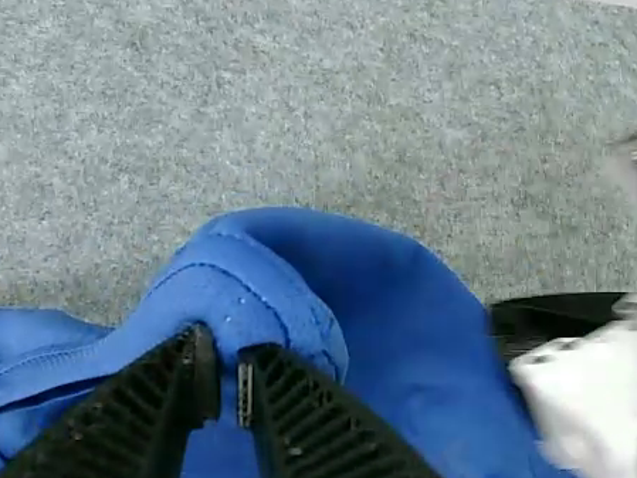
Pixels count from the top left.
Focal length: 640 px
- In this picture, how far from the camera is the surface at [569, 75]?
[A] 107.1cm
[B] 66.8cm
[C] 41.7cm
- [C] 41.7cm
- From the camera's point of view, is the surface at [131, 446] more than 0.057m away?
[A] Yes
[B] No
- [A] Yes
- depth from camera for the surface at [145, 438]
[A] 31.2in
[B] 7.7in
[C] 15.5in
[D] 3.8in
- [D] 3.8in
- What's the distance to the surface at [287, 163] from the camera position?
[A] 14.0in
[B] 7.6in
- [A] 14.0in
